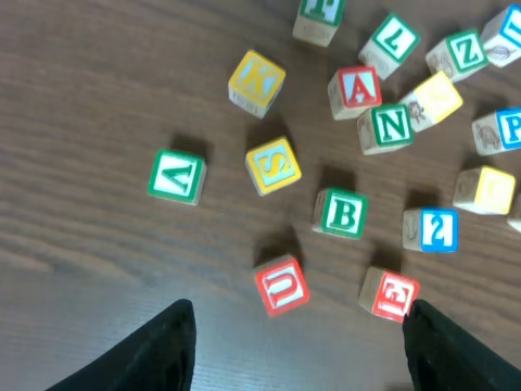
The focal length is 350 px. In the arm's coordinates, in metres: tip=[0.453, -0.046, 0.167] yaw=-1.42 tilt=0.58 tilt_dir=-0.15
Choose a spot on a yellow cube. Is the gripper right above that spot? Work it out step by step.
Yellow cube: at (484, 190)
Spot straight below the gripper: (252, 261)
Offset right in the picture: about 0.170 m
Offset up in the picture: about 0.055 m
Picture right, in the arm's axes = (cos(yaw), sin(yaw)) = (cos(-1.42), sin(-1.42)) = (0.150, -0.989)
Picture up, in the arm's axes = (-sin(yaw), cos(yaw)) = (0.989, 0.150)
Move = offset right * picture right + offset up * picture up = 0.170 * (0.150, -0.989) + 0.055 * (0.989, 0.150) = (0.080, -0.160) m
Goal = tip + move = (0.453, -0.046) + (0.080, -0.160) = (0.533, -0.206) m
Distance to move = sqrt(0.080^2 + (-0.160)^2) = 0.179 m
Lined up (within 0.02 m)? 0.179 >= 0.02, so no
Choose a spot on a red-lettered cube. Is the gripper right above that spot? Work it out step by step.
Red-lettered cube: at (281, 286)
Spot straight below the gripper: (252, 261)
Offset right in the picture: about 0.017 m
Offset up in the picture: about -0.014 m
Picture right, in the arm's axes = (cos(yaw), sin(yaw)) = (cos(-1.42), sin(-1.42)) = (0.150, -0.989)
Picture up, in the arm's axes = (-sin(yaw), cos(yaw)) = (0.989, 0.150)
Move = offset right * picture right + offset up * picture up = 0.017 * (0.150, -0.989) + (-0.014) * (0.989, 0.150) = (-0.011, -0.019) m
Goal = tip + move = (0.453, -0.046) + (-0.011, -0.019) = (0.442, -0.065) m
Distance to move = sqrt((-0.011)^2 + (-0.019)^2) = 0.022 m
Lined up (within 0.02 m)? 0.022 >= 0.02, so no
